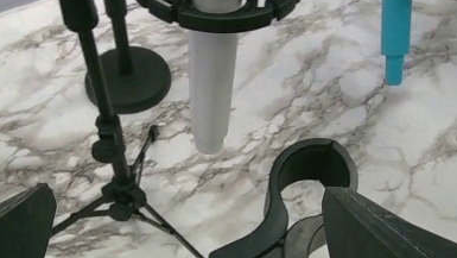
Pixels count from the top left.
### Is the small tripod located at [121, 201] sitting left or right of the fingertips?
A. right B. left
B

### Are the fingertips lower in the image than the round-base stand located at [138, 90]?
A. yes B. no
A

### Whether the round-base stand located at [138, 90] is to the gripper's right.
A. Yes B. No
B

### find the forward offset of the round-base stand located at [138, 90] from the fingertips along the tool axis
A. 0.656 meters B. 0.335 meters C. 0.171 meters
B

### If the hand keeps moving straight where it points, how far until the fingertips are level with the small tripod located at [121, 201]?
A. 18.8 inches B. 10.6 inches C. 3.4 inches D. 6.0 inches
D

